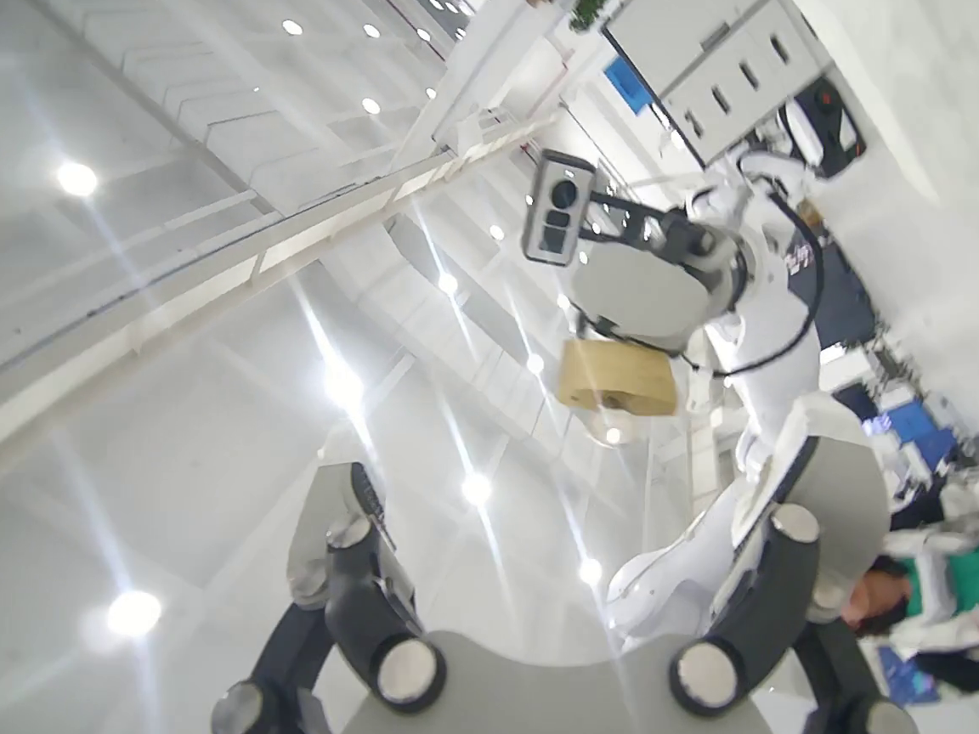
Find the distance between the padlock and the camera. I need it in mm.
The distance from the camera to the padlock is 154 mm.
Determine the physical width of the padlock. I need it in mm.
To fit around the padlock, the fingers should spread 28 mm.
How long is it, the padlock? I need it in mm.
End to end, the padlock spans about 46 mm.
